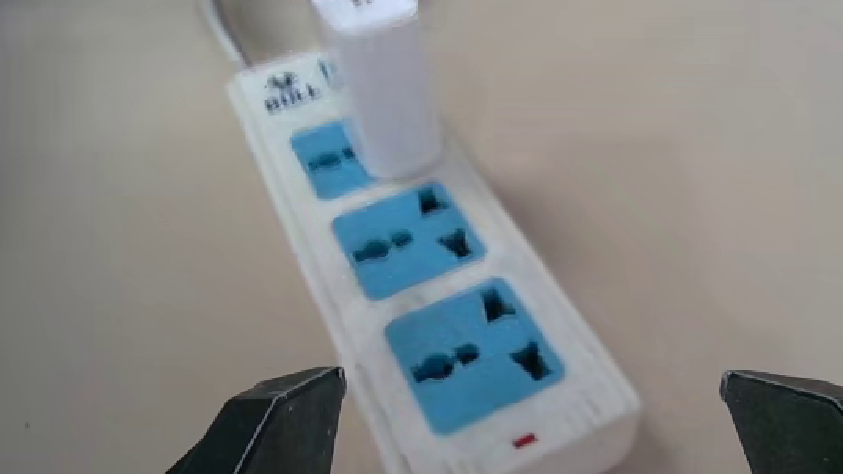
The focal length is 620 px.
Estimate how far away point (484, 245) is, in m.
0.179
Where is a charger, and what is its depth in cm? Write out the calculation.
Location: (372, 66)
Opposite edges: (342, 75), (422, 47)
Span in pixels = √((422 − 342)² + (75 − 47)²) = 85 px
Physical span ≈ 2.3 cm
Distance = focal length × physical span ÷ span in pixels = 620 × 2.3 ÷ 85 = 16.8 cm
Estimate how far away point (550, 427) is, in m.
0.145
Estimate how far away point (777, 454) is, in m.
0.088
